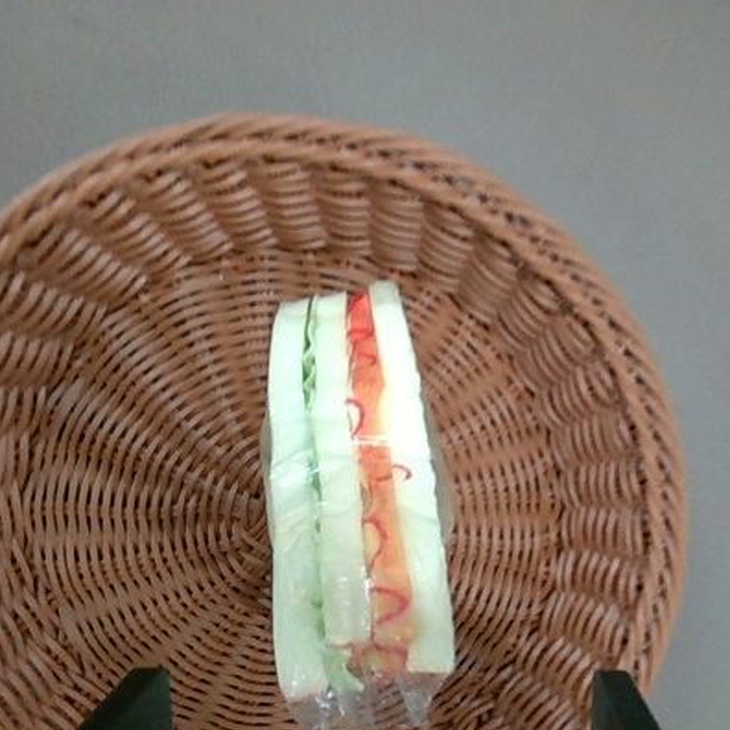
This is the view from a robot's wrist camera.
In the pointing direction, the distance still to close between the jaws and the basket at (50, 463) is 13.0cm.
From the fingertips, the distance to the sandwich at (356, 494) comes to 5.9cm.
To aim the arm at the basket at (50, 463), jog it 14.4cm to the left and 2.7cm up.
